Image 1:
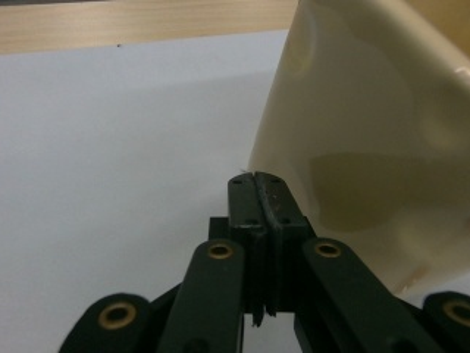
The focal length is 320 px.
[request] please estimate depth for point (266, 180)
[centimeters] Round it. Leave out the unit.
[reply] 10
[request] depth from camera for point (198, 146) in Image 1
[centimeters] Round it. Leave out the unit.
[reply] 18
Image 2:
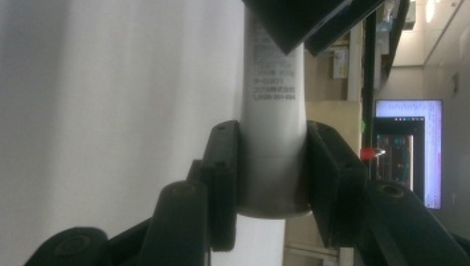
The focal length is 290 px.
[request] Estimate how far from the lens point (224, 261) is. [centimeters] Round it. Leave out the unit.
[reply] 27
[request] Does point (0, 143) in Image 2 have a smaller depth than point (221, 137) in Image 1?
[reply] yes
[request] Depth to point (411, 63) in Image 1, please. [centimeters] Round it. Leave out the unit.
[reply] 6
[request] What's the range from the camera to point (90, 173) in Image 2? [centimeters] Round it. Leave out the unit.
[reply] 13
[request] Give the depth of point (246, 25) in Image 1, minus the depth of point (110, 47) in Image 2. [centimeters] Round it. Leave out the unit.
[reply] 15
